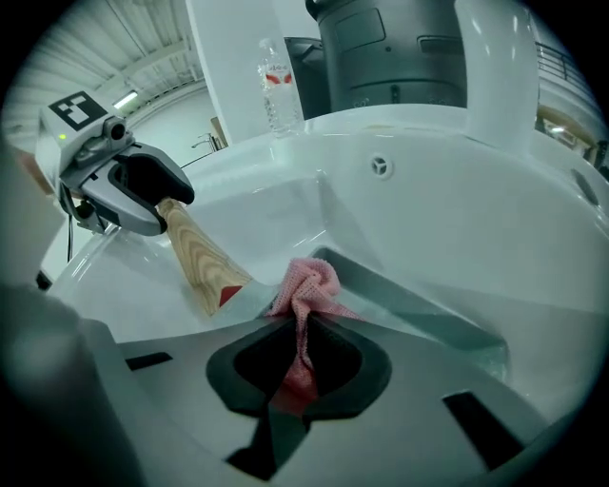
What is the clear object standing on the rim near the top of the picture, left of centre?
It is a clear plastic bottle with red marks on it.
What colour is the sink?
White.
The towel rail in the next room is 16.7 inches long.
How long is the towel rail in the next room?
The towel rail in the next room is 16.7 inches long.
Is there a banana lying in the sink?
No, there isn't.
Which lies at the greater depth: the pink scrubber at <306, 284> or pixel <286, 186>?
Pixel <286, 186> is more distant.
